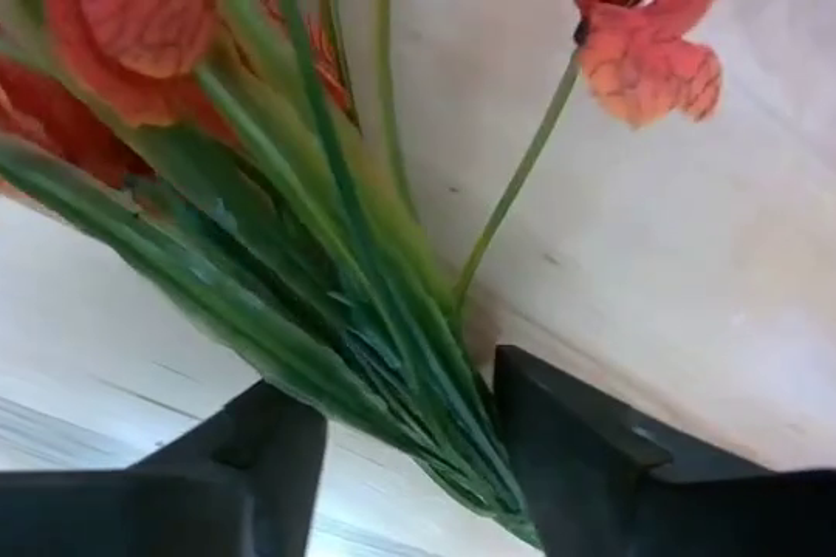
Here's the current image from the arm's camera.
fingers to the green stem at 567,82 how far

6.5 cm

